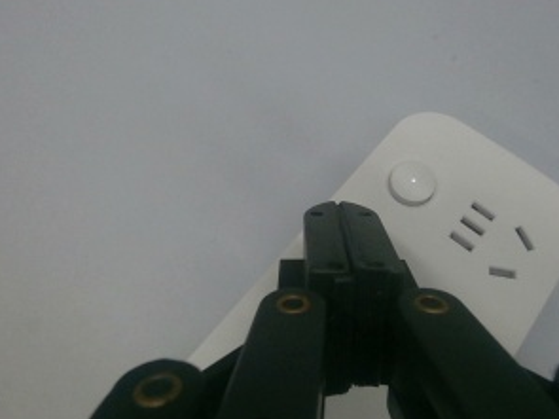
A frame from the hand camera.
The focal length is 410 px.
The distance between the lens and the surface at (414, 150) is 132 millimeters.
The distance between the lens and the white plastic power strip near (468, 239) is 119 millimeters.
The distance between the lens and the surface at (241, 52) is 190 millimeters.
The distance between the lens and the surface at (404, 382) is 66 millimeters.
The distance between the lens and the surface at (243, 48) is 191 millimeters.
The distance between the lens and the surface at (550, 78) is 182 millimeters.
